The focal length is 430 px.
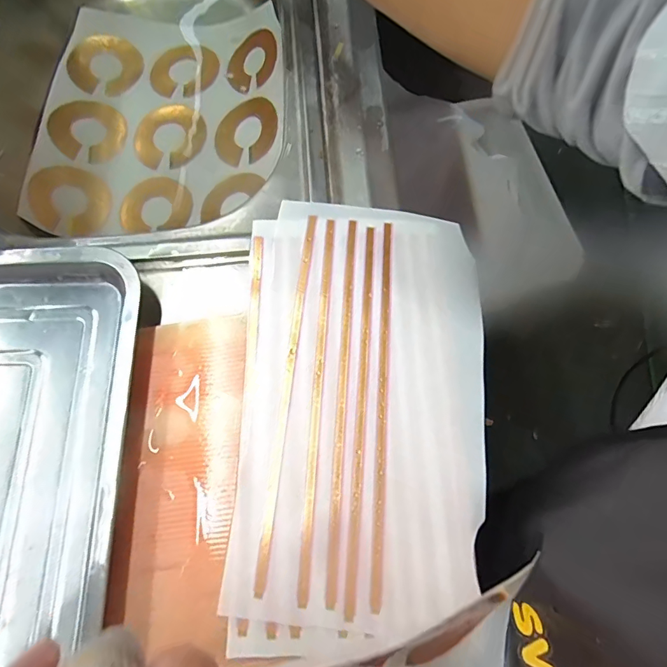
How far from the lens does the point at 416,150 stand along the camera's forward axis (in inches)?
33.99

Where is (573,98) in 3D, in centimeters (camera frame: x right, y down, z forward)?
(13.5, -13.2, 24.4)

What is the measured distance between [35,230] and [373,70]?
0.36m

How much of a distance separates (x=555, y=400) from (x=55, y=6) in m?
1.18

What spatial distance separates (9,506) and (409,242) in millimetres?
332

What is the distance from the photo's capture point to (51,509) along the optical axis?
0.28m

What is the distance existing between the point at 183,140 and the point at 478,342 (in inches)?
15.83

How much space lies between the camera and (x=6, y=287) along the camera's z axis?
1.071 ft

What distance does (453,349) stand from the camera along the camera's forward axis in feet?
0.99

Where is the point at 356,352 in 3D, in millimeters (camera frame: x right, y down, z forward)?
(16, 13, 302)

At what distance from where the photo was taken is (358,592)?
258mm

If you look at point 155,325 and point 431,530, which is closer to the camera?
point 431,530

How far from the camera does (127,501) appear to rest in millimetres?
275

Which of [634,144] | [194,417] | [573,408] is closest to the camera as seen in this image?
[634,144]

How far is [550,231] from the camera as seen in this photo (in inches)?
35.68

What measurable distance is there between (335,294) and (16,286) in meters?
0.24

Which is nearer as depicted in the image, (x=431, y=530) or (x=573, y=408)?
(x=431, y=530)

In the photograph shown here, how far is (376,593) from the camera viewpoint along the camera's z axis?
0.843 ft

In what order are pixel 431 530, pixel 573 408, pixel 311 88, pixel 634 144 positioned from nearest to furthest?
1. pixel 634 144
2. pixel 431 530
3. pixel 311 88
4. pixel 573 408

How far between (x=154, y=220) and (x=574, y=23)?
1.310ft

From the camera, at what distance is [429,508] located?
270 mm

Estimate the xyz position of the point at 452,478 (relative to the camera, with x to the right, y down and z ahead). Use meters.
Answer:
(0.076, 0.092, 0.276)

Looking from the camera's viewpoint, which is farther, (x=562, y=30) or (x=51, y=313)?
(x=51, y=313)
